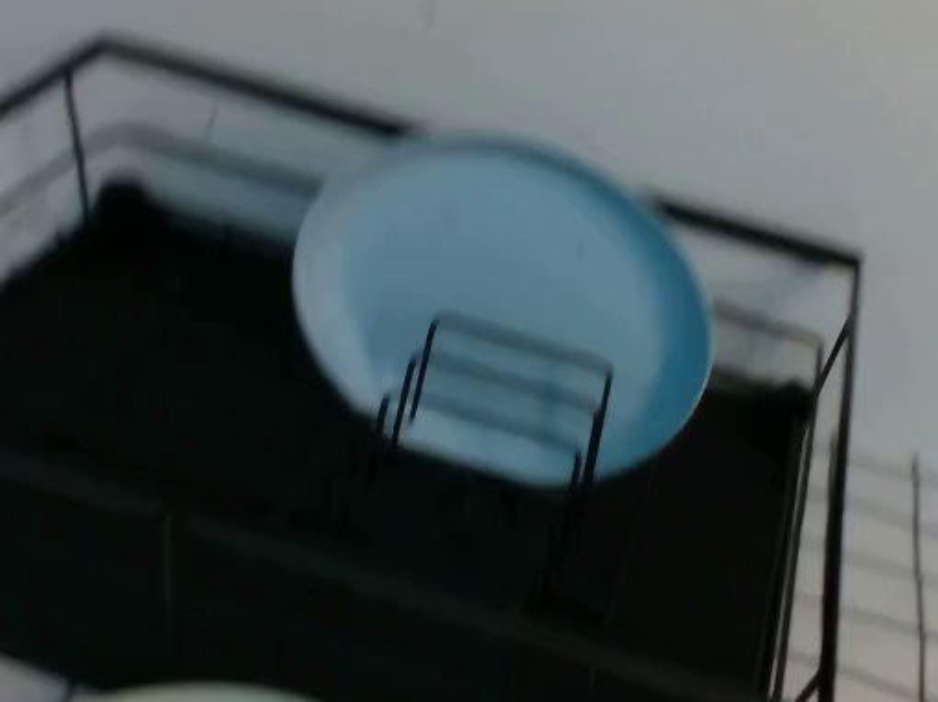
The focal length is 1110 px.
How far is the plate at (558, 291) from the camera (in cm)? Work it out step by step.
True size ~ 15.0 cm
Edges: (453, 461), (552, 153)
Size in pixels = sqrt((552 - 453)**2 + (461 - 153)**2) = 324 px
Depth = focal length * true size / size in pixels = 1110 * 15.0 / 324 = 51.4 cm
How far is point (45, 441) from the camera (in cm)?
48.2
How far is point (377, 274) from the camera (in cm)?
51.5
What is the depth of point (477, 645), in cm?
45.1
